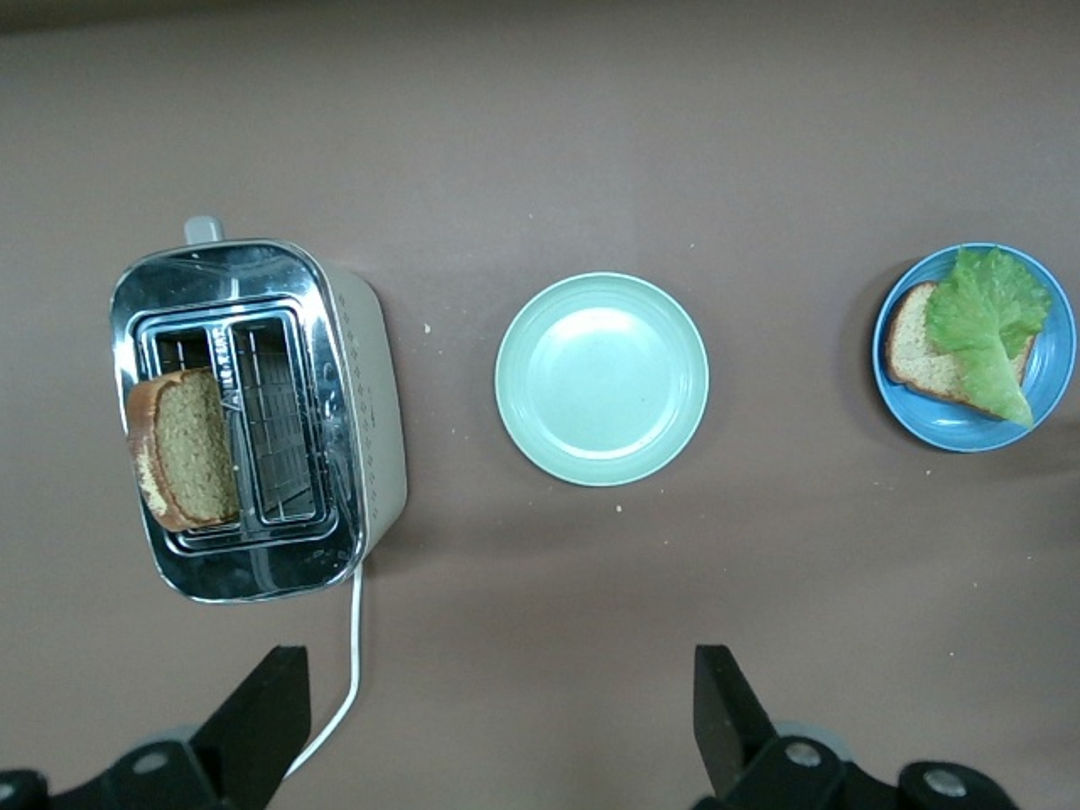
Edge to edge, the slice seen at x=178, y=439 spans 62 mm.
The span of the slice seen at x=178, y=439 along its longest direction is 99 mm.
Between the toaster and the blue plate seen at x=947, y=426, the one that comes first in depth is the toaster.
